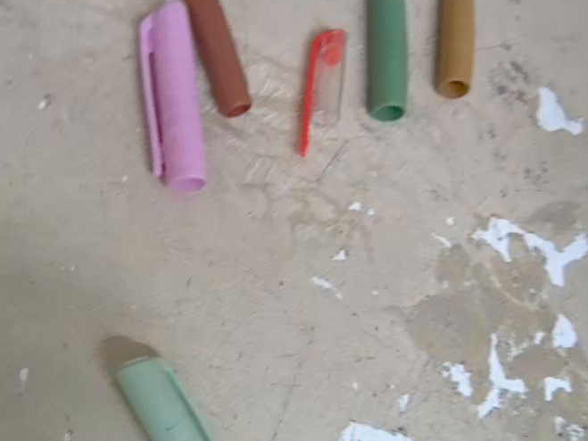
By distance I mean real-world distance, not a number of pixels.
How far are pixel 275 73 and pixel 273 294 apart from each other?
77mm

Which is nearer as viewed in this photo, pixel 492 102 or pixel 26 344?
pixel 26 344

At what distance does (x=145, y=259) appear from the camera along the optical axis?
0.594 ft

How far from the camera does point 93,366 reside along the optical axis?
164 millimetres

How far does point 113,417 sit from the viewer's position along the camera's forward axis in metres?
0.16

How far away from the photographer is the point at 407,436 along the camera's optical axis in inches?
8.29

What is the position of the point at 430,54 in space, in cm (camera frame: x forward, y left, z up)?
(26.9, -5.5, 6.3)

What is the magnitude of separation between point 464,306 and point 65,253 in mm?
152

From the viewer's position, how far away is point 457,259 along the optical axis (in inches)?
9.68

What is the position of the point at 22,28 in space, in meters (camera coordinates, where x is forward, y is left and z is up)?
(0.183, 0.083, 0.054)

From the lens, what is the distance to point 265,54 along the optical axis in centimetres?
22.6

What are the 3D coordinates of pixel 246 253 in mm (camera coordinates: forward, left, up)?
(199, 17, -11)

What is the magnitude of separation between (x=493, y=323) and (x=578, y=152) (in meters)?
0.10

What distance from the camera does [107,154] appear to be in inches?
7.26

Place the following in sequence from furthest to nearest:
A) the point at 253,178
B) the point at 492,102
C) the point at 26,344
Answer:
the point at 492,102, the point at 253,178, the point at 26,344

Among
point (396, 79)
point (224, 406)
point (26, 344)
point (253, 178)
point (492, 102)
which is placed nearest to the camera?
point (26, 344)

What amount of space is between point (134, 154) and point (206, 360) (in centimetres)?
6.4

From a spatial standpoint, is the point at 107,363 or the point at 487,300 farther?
the point at 487,300

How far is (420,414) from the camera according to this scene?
21.6 cm

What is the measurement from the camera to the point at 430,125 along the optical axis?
258 mm

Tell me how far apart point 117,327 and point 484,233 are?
15.7 cm

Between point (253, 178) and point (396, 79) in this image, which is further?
point (396, 79)
